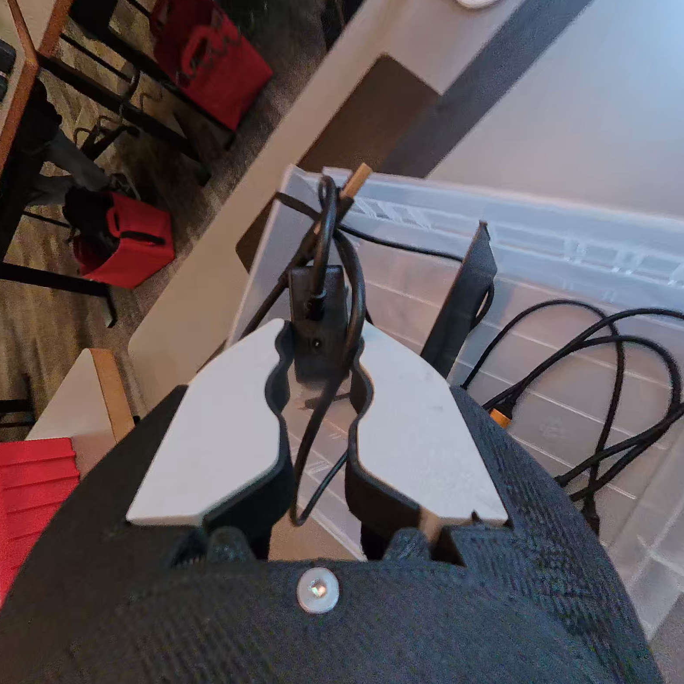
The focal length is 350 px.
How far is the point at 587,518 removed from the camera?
23.1 cm

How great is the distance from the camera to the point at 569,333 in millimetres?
251

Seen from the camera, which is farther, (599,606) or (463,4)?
(463,4)

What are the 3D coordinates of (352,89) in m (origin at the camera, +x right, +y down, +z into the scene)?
(0.009, -0.256, 0.366)

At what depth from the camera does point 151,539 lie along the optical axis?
0.057 m

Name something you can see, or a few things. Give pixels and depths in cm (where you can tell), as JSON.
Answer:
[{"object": "black cable", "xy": [328, 229]}, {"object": "clear plastic bin", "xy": [583, 247]}, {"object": "black USB hub", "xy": [318, 315], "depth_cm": 12.2}, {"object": "black divider", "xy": [464, 293], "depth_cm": 23.2}, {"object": "orange-tipped plug", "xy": [501, 416]}]

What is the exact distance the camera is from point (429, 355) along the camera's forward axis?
22.8cm

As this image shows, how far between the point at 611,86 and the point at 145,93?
2.578 meters

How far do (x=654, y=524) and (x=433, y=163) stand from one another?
29.0 centimetres

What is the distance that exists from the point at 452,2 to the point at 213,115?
1.515 meters

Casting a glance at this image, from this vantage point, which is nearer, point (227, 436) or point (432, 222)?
point (227, 436)

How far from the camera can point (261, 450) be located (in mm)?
74

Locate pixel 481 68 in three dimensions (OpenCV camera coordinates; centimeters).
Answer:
(11.1, -22.1, 30.0)

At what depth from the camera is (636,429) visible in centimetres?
22.8

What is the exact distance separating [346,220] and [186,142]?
177.4 cm

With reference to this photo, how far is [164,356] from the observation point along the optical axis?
49.6 cm

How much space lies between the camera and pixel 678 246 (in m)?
0.159

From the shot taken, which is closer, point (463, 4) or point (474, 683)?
point (474, 683)
